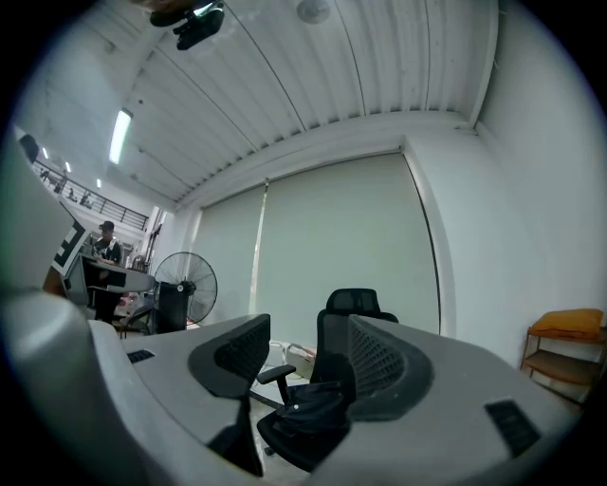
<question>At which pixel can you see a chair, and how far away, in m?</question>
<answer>352,306, 0.91 m</answer>
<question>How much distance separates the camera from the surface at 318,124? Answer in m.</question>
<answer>1.53 m.</answer>
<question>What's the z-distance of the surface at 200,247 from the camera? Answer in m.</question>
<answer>2.32 m.</answer>
